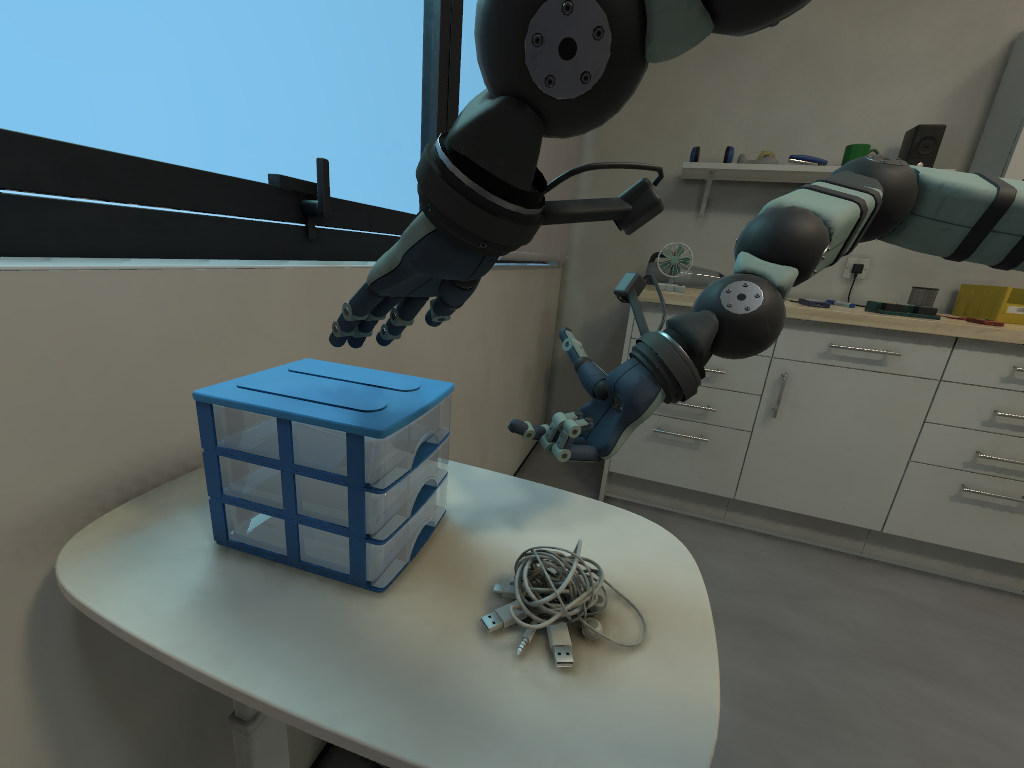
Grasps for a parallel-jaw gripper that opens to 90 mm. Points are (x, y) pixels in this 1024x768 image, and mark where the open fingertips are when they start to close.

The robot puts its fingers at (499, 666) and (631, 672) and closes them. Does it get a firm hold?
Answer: No

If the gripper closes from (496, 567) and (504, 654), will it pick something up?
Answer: No

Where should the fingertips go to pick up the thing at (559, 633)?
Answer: [[502, 589], [614, 597]]

